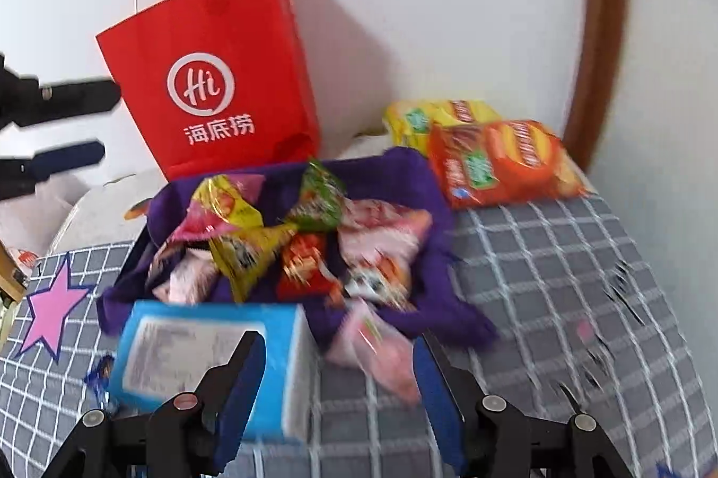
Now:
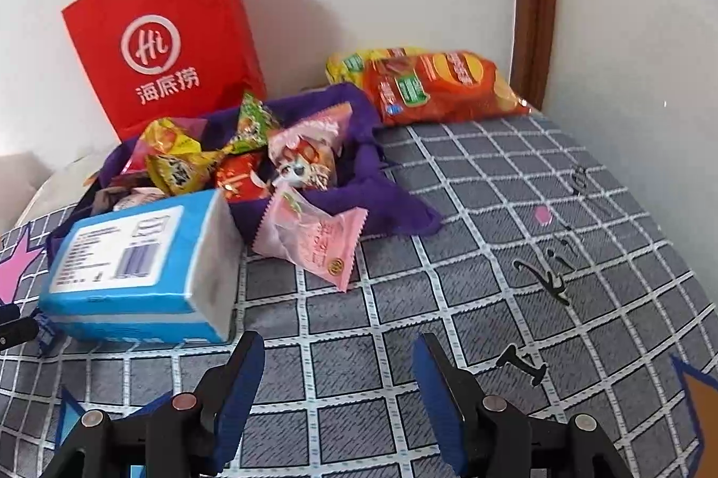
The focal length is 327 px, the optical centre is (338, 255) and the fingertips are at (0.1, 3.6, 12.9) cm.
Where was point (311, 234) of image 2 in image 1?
[388, 360]
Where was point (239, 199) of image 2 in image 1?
[308, 291]
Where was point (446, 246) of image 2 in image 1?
[496, 359]
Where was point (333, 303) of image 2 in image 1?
[399, 414]
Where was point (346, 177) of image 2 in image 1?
[417, 287]
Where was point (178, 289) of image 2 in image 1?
[276, 425]
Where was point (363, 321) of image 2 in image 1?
[423, 431]
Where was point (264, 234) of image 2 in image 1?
[339, 347]
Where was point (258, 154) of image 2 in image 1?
[324, 235]
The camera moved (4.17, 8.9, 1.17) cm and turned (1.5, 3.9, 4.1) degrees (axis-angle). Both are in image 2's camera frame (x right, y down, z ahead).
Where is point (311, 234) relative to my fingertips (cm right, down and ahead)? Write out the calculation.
In image 1: (388, 360)
Lens distortion: small
With the camera's turn undone = (388, 360) rotated by (-1.5, -3.9, -4.1) degrees = (373, 365)
Shift in y = 365 − 234 = 131 px
Pixels from centre = 365 − 255 = 110 px
Depth = (focal length × move down − pixels from centre × move ahead) / shift = (327 × 8.9 − 110 × 1.17) / 131 = (2910.3 − 128.7) / 131 = 2781.6 / 131 = 21.2 cm
Right of the camera = (x − centre x) × depth / focal length = (311 − 338) × 21.2 / 327 = -1.8 cm
Down from the camera = (y − centre y) × depth / focal length = (234 − 255) × 21.2 / 327 = -1.4 cm
From the fingertips = (right, down, depth) − fingertips = (-1.8, -1.4, 21.2) − (0.1, 3.6, 12.9) = (-1.9, -5.0, 8.3) cm
Would closing now pinch that exact spot? no
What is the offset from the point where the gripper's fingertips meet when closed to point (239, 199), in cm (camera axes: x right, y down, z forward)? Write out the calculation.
In image 1: (308, 291)
Lens distortion: small
With the camera's turn undone = (308, 291) rotated by (-1.5, -3.9, -4.1) degrees = (288, 303)
Shift in y = 303 − 199 = 104 px
Pixels from centre = 303 − 255 = 48 px
Depth = (focal length × move down − pixels from centre × move ahead) / shift = (327 × 8.9 − 48 × 1.17) / 104 = (2910.3 − 56.16) / 104 = 2854.14 / 104 = 27.4 cm
Right of the camera ≈ -8.6 cm
Down from the camera ≈ -4.9 cm
From the fingertips = (right, down, depth) − fingertips = (-8.6, -4.9, 27.4) − (0.1, 3.6, 12.9) = (-8.7, -8.5, 14.5) cm
Would closing now pinch that exact spot? no
